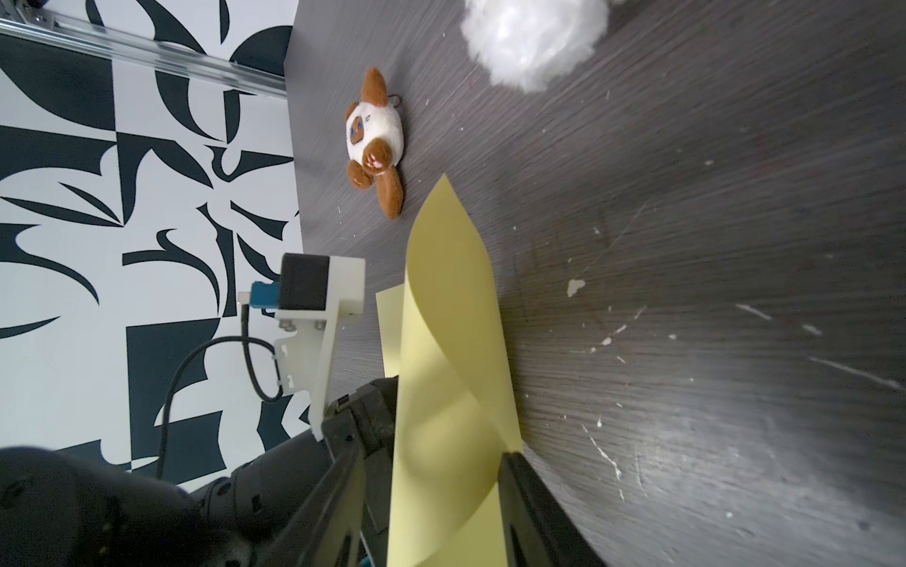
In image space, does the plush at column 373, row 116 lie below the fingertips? no
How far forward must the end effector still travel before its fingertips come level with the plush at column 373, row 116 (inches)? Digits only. 9.4
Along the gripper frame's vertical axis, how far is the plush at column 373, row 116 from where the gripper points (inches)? 3.4 up
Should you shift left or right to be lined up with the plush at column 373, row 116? left
